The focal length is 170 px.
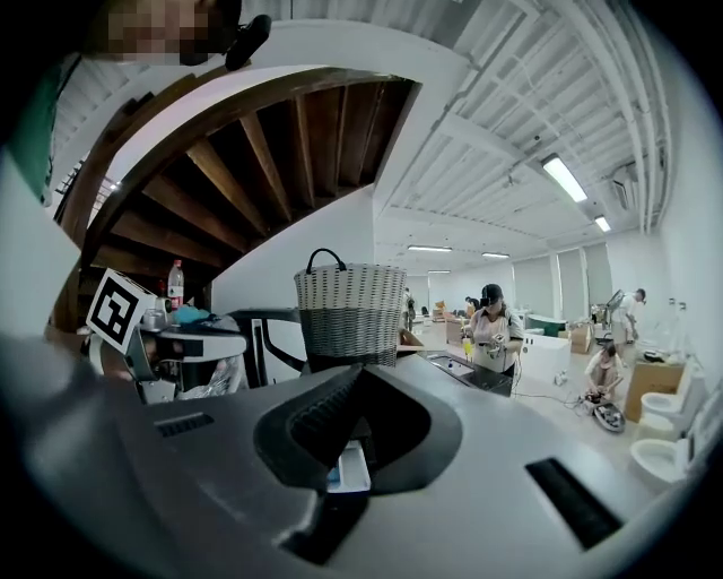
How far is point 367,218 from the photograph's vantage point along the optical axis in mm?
1889

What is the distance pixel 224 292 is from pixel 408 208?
2.84 metres

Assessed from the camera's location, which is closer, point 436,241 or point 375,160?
point 375,160

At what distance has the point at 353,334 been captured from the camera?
0.51 meters

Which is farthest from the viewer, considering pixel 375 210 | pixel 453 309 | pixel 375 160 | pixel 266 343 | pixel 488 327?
pixel 453 309

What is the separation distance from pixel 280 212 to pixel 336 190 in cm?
60.3

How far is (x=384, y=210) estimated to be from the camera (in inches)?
93.00

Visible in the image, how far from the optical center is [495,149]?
105.8cm

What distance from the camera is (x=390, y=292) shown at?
54.6 cm

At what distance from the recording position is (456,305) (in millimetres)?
5603

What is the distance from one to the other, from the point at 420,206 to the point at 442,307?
150.71 inches

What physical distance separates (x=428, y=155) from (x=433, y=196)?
84.9cm

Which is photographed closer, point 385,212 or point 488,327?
point 488,327

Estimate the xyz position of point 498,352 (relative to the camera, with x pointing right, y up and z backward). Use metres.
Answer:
(1.065, -0.550, -1.110)

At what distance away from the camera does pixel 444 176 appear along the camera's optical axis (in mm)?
1814

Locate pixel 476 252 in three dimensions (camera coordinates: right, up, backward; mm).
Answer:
(3196, 895, -4406)

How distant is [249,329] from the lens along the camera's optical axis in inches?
40.52

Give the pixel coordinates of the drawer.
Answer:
(350, 465)
